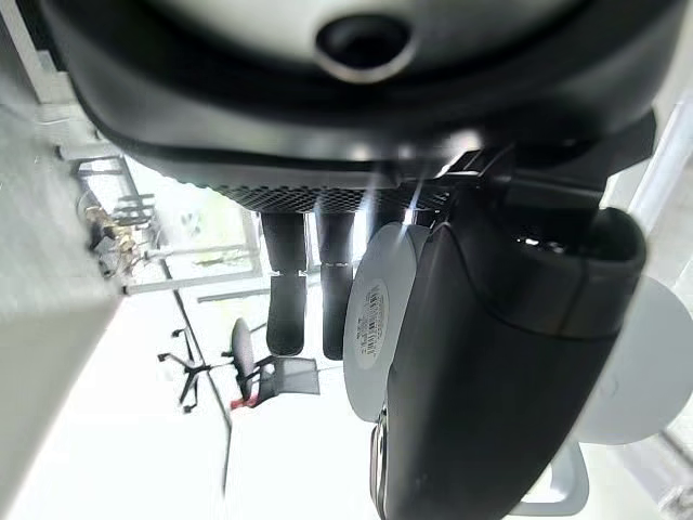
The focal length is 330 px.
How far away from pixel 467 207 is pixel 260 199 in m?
0.05

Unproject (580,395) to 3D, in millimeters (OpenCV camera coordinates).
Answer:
(41, 23, 62)

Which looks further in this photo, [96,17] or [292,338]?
[292,338]

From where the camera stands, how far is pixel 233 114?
0.175 feet

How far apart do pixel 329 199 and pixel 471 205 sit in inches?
1.62

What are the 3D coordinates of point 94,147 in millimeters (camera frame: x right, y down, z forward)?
(-1243, -582, 1520)

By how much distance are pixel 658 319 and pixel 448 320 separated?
0.267ft

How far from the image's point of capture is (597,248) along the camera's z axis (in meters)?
0.06

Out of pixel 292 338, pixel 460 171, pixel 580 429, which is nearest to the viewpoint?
pixel 460 171

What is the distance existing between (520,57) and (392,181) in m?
0.03

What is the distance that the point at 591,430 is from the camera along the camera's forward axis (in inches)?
3.83

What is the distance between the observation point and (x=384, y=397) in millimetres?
91

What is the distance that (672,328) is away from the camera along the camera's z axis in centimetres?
10.1

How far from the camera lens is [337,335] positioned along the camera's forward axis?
0.477ft

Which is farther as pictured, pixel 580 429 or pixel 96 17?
pixel 580 429

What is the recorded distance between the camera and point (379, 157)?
0.198 feet

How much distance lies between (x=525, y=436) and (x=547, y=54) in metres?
0.07

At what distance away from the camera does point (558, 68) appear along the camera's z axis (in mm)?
47

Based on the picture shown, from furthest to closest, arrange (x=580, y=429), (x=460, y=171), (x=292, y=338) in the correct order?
(x=292, y=338) > (x=580, y=429) > (x=460, y=171)

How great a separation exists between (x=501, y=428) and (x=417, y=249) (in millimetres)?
46

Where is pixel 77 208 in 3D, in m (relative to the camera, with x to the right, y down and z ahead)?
(-1.203, -0.273, 1.382)

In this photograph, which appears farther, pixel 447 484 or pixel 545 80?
pixel 447 484

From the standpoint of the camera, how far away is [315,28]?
0.148 ft
